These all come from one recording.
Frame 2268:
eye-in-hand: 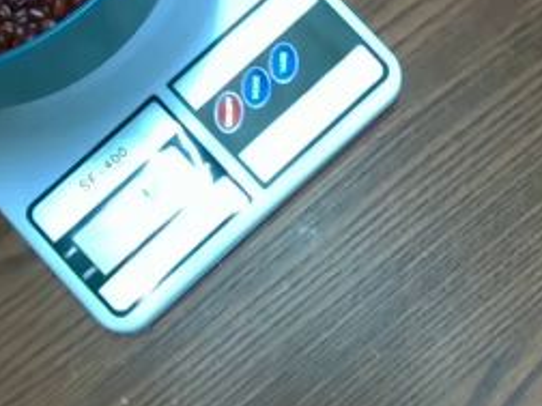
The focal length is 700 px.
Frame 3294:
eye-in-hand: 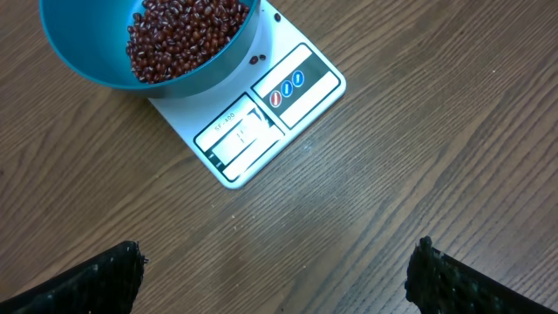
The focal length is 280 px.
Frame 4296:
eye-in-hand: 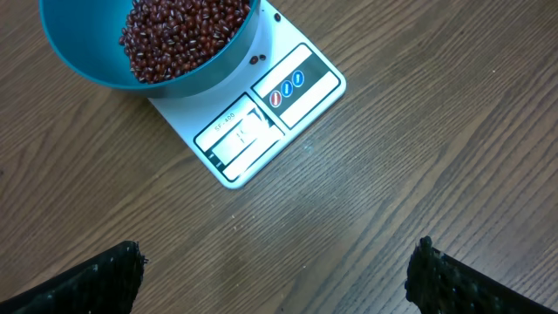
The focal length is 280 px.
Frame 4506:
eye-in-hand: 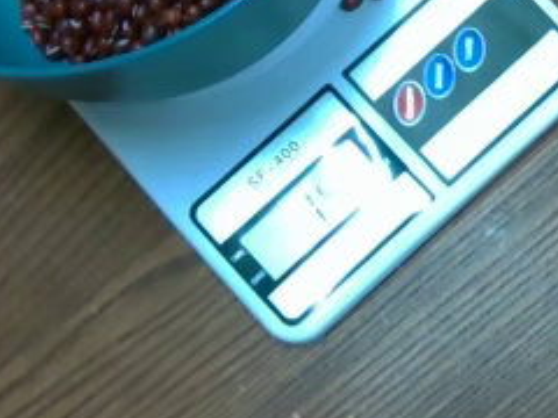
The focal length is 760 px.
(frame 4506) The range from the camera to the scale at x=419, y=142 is 26.2 cm.
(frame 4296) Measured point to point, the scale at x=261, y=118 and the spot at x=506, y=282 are 25.7 cm apart.
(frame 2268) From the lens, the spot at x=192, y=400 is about 26.2 cm away.
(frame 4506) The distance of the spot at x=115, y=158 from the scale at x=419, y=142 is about 12.2 cm.
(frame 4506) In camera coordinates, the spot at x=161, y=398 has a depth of 28.4 cm.
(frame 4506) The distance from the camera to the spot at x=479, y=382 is 25.4 cm.
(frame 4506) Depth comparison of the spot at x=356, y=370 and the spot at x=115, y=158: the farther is the spot at x=115, y=158.
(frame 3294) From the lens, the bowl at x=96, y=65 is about 22.6 cm away.
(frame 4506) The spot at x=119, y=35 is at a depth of 26.3 cm.
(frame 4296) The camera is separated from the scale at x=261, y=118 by 26.5 cm.
